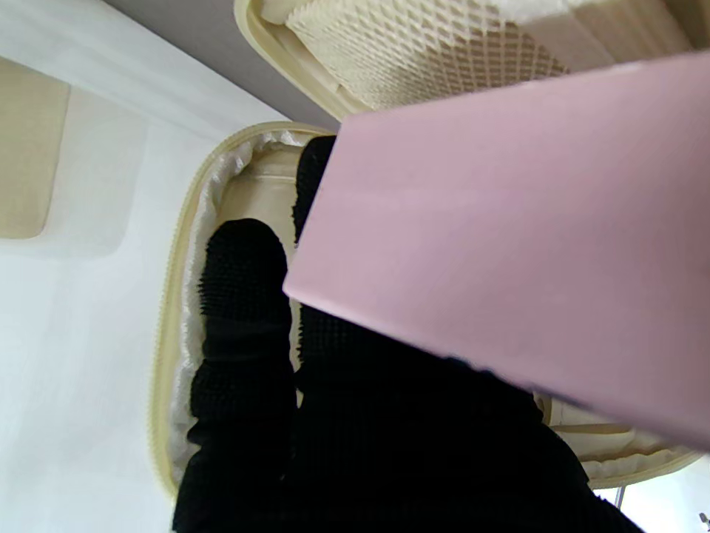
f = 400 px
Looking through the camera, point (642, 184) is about 54mm away.
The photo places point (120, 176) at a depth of 339mm.
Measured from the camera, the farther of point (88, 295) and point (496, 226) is point (88, 295).
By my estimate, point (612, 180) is 57mm from the camera.
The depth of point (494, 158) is 72mm.
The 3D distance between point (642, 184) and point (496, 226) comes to 23mm.
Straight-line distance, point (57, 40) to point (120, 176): 96mm.
